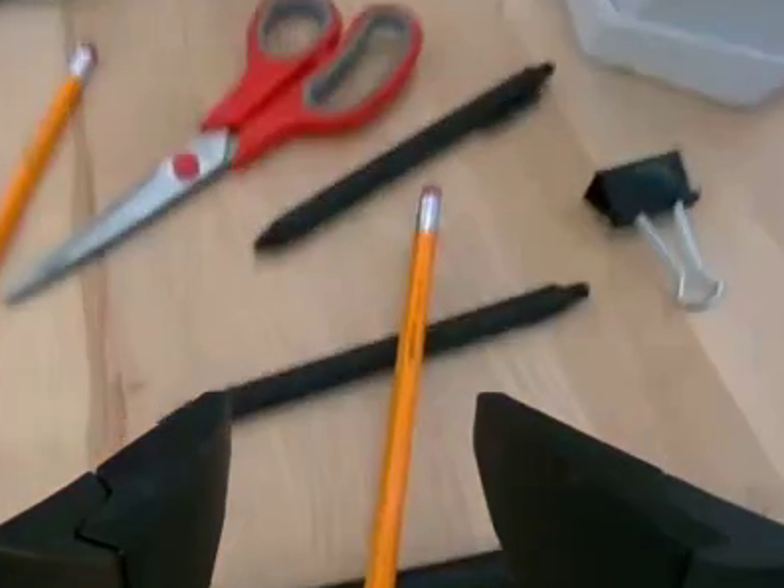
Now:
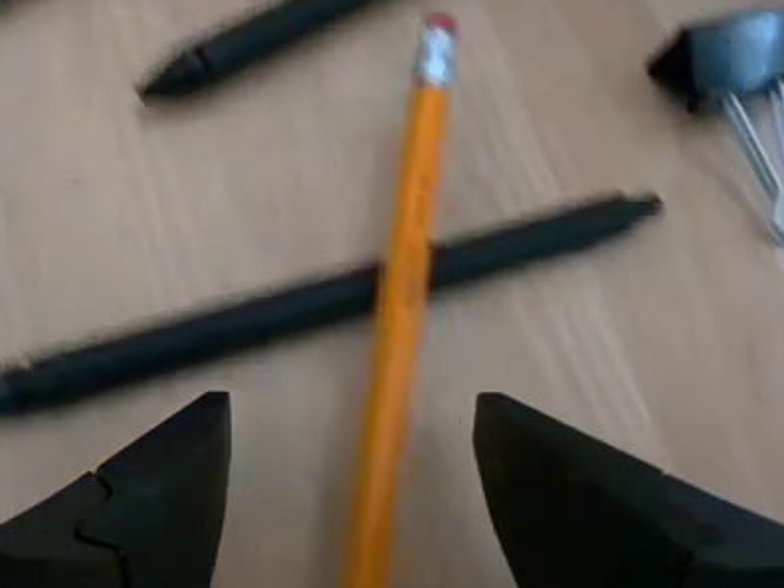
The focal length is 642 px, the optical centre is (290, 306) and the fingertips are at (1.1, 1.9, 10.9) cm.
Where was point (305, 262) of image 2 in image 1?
[355, 340]
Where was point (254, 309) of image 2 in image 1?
[320, 365]
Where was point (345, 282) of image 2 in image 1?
[376, 346]
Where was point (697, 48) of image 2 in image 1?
[609, 186]
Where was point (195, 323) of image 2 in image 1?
[285, 375]
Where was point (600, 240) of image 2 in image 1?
[549, 315]
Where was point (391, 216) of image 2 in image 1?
[403, 307]
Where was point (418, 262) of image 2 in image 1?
[417, 334]
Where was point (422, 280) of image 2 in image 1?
[420, 345]
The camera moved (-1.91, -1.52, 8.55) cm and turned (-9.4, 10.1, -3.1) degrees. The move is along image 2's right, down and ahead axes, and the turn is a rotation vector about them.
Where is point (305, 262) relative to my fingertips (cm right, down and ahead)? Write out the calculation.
Same point in image 1: (355, 340)
Lens distortion: small
Corrected for the turn = (355, 340) rotated by (9.4, -10.1, 3.1) degrees = (242, 235)
Shift in x = 242 - 305 = -63 px
Pixels from centre = 242 - 290 = -48 px
Depth = (focal length * move right - pixels from centre * move ahead) / shift = (642 * (-1.91) - (-48) * 8.55) / (-63) = (-1226.22 - (-410.4)) / (-63) = -815.82 / (-63) = 12.9 cm
Right of the camera = (x - centre x) * depth / focal length = (305 - 290) * 12.9 / 642 = 0.3 cm
Down from the camera = (y - centre y) * depth / focal length = (262 - 306) * 12.9 / 642 = -0.9 cm
Offset = (right, down, depth) - fingertips = (0.3, -0.9, 12.9) - (1.1, 1.9, 10.9) = (-0.8, -2.8, 2.0) cm
Would closing now pinch that exact spot? no
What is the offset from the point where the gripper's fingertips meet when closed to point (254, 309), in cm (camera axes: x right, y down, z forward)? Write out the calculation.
Same point in image 1: (320, 365)
Lens distortion: small
Corrected for the turn = (320, 365) rotated by (9.4, -10.1, 3.1) degrees = (206, 258)
Shift in y = 258 - 309 = -51 px
Pixels from centre = 258 - 306 = -48 px
Depth = (focal length * move down - pixels from centre * move ahead) / shift = (642 * (-1.52) - (-48) * 8.55) / (-51) = (-975.84 - (-410.4)) / (-51) = -565.44 / (-51) = 11.1 cm
Right of the camera = (x - centre x) * depth / focal length = (254 - 290) * 11.1 / 642 = -0.6 cm
Down from the camera = (y - centre y) * depth / focal length = (309 - 306) * 11.1 / 642 = 0.1 cm
Offset = (right, down, depth) - fingertips = (-0.6, 0.1, 11.1) - (1.1, 1.9, 10.9) = (-1.7, -1.8, 0.2) cm
Would closing now pinch that exact spot? maybe
